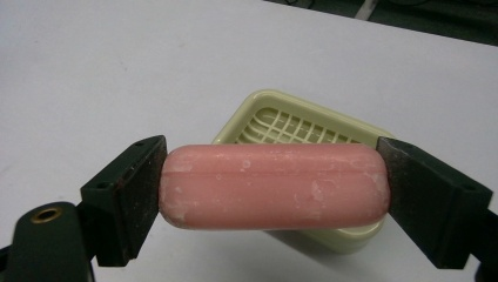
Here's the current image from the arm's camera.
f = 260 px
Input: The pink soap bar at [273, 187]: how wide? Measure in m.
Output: I'd say 0.027 m.
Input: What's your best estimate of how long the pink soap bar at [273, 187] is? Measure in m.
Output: Roughly 0.075 m.
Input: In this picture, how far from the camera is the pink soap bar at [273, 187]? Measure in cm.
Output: Its depth is about 8.1 cm.
